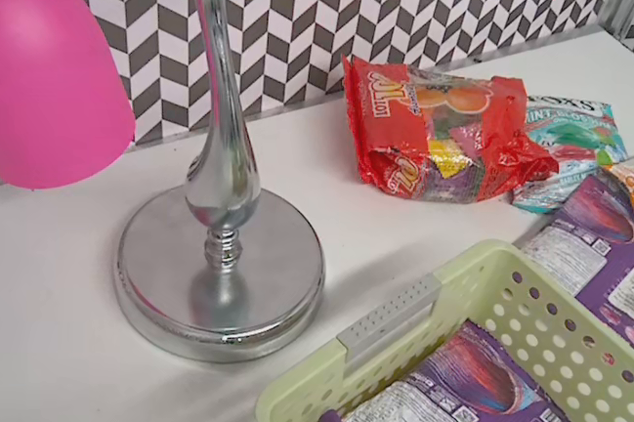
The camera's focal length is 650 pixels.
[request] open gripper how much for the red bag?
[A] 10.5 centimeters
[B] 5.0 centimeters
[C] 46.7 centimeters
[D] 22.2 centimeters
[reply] [A]
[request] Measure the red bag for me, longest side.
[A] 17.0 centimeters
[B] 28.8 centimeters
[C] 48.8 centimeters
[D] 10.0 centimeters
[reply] [A]
